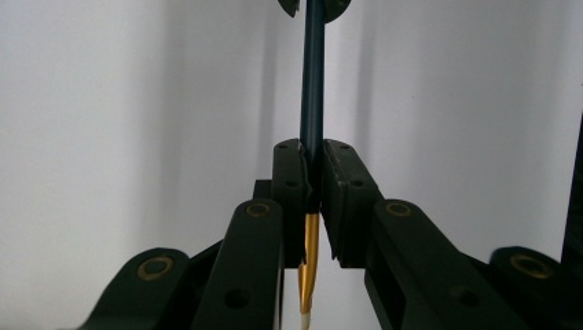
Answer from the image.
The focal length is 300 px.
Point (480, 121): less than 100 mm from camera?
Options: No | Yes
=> No
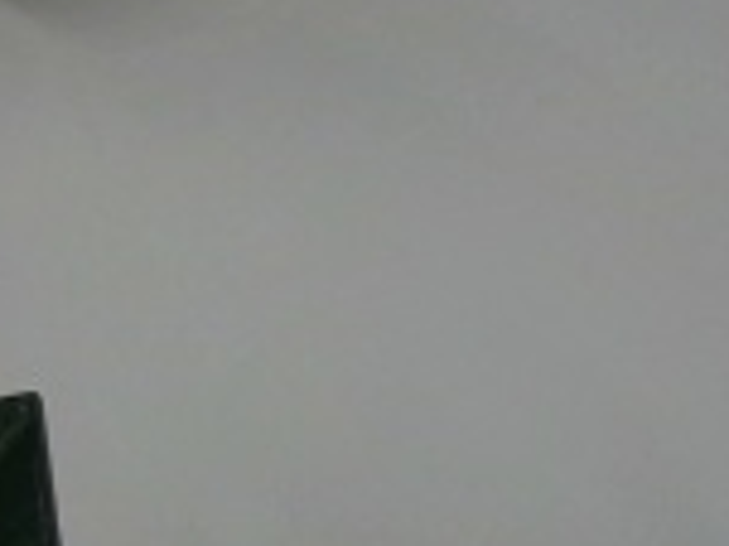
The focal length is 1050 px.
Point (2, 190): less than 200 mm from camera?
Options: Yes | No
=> No
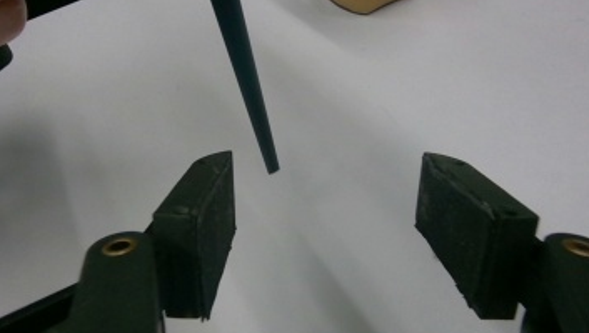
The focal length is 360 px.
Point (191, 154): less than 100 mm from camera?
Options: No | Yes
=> No
